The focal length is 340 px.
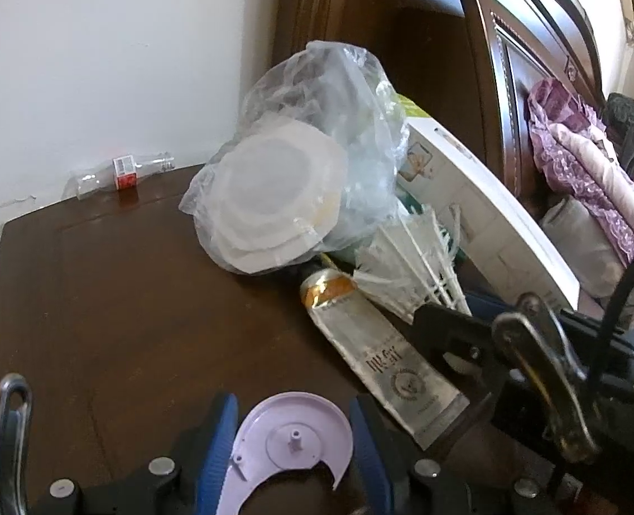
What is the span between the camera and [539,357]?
8.4cm

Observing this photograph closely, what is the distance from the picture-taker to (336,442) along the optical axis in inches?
4.64

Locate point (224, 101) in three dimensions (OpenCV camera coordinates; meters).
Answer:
(-0.091, -0.164, 0.318)

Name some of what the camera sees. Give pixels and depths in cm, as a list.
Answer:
- empty bottle [124,176]: 26.6 cm
- flattened silver tube [378,357]: 15.5 cm
- dark wooden tabletop [110,295]: 16.9 cm
- shuttlecock [417,268]: 16.4 cm
- broken lilac plastic disc [294,435]: 11.5 cm

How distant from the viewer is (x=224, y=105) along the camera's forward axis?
320 millimetres

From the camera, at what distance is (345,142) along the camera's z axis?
0.187 m

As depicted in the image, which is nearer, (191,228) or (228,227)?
(228,227)

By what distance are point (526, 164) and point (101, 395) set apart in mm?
497

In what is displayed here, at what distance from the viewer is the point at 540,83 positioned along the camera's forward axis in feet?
1.210

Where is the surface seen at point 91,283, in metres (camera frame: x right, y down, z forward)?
(-0.136, 0.011, 0.175)

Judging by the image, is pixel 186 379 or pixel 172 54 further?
pixel 172 54

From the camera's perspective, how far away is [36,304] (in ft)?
0.502

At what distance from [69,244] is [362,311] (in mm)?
209

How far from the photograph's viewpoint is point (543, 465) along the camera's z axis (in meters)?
0.121

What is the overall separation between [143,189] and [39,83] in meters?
0.148

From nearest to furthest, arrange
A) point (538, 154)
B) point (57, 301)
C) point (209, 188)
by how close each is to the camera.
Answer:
point (57, 301), point (209, 188), point (538, 154)

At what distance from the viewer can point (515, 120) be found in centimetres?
35.3

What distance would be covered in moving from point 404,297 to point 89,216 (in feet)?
0.804
